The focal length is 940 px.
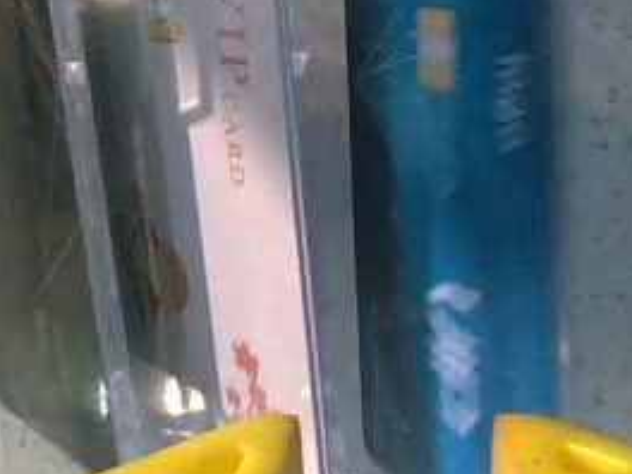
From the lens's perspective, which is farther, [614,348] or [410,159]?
[614,348]

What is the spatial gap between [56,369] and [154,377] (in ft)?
0.07

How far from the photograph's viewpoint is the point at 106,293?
5.86 inches

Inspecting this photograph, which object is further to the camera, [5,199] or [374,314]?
[5,199]

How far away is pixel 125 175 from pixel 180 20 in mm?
28

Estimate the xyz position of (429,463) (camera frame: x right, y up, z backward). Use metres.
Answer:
(0.016, -0.032, -0.138)

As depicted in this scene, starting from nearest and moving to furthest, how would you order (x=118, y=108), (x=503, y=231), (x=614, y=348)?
(x=503, y=231) < (x=118, y=108) < (x=614, y=348)

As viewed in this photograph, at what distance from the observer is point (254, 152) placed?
0.13 metres

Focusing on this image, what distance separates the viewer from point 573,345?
196 millimetres

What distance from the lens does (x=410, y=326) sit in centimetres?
13.3

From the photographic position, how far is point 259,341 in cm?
14.5

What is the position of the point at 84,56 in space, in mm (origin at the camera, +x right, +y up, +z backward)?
(-34, 27, -139)

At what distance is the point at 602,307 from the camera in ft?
0.63

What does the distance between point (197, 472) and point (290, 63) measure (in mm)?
60

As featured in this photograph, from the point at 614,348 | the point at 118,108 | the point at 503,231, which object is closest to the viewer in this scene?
the point at 503,231

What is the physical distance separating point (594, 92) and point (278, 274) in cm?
7.8

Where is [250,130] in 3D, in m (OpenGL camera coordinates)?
(-0.009, 0.015, -0.133)

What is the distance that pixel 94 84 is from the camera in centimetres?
14.3

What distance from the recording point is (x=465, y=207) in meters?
0.12

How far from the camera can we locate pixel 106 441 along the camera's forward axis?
0.527 ft

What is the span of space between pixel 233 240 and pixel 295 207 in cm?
1.5

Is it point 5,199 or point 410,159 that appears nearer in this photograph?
point 410,159
